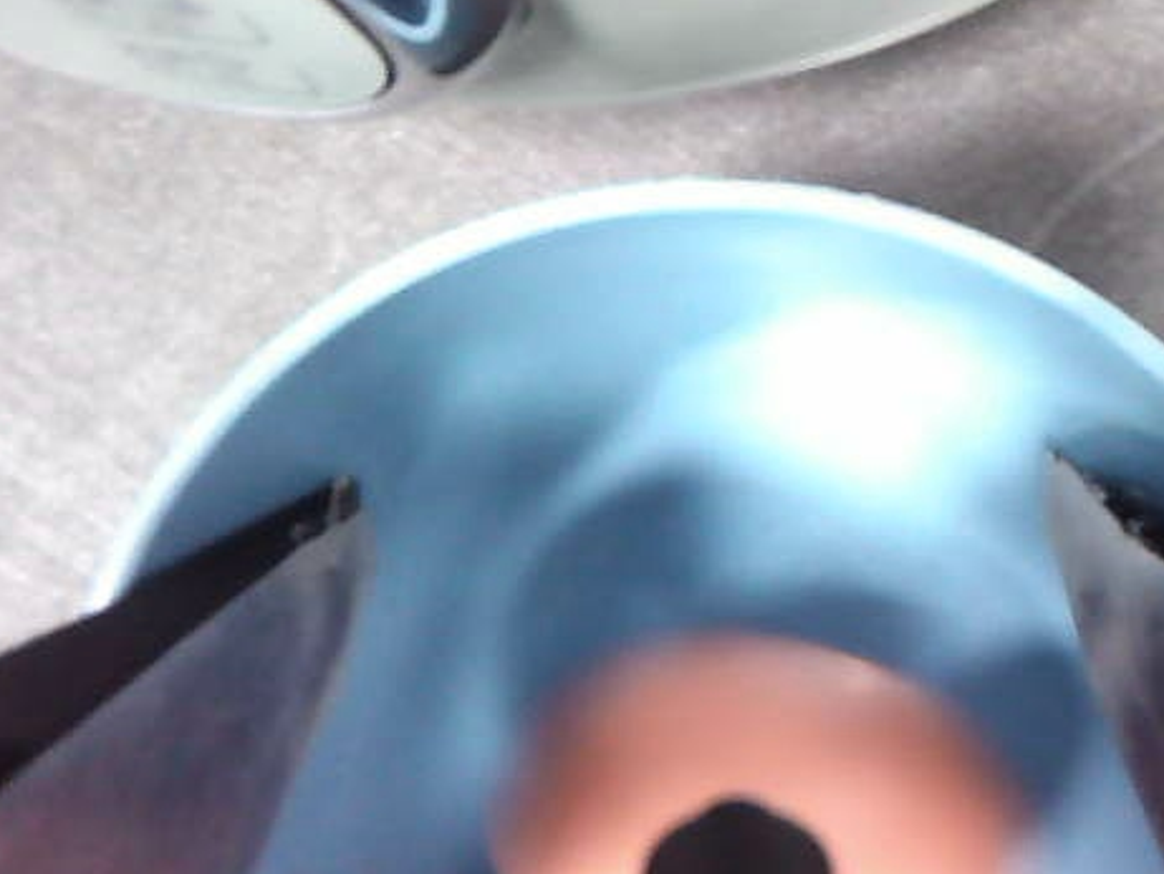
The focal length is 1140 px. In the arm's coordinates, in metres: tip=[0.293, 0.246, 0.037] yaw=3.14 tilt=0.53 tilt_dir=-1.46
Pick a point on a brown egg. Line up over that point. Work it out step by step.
Brown egg: pixel (751, 776)
Going straight down, the gripper lands at: (723, 506)
Error right in the image ≈ 0.005 m
Error up in the image ≈ -0.027 m
Image right, in the arm's axes = (cos(yaw), sin(yaw)) = (cos(3.14), sin(3.14)) = (-1.000, 0.002)
Image up, in the arm's axes = (-sin(yaw), cos(yaw)) = (-0.002, -1.000)
Move = error right * image right + error up * image up = 0.005 * (-1.000, 0.002) + (-0.027) * (-0.002, -1.000) = (-0.005, 0.027) m
Target = tip + move = (0.293, 0.246) + (-0.005, 0.027) = (0.288, 0.273) m
Distance to move = sqrt((-0.005)^2 + 0.027^2) = 0.027 m
Lined up before moving (within 0.02 m)? 0.027 >= 0.02, so no
